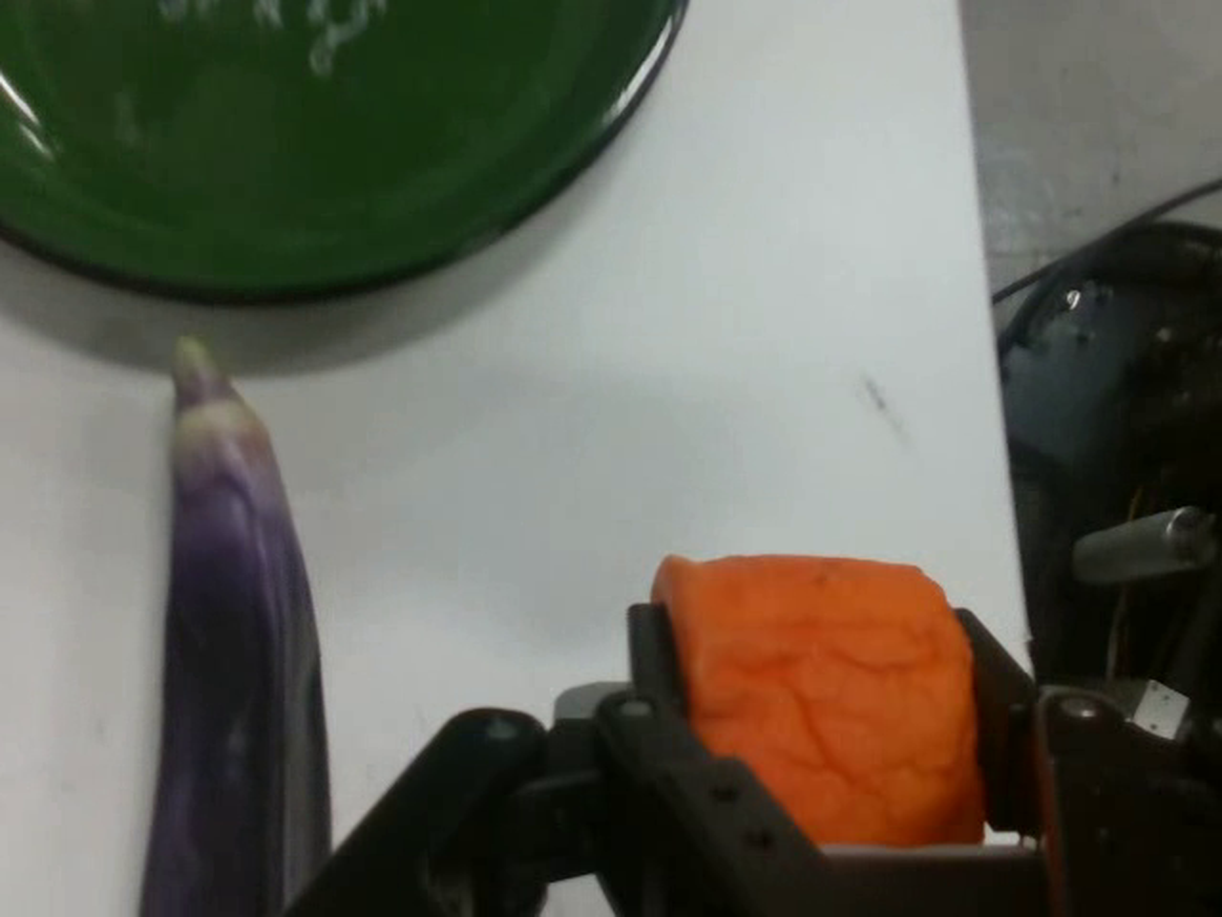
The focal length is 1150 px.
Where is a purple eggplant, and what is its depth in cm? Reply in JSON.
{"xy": [235, 631], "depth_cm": 26.1}
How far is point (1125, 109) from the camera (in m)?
1.26
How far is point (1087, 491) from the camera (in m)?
1.08
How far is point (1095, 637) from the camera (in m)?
1.07
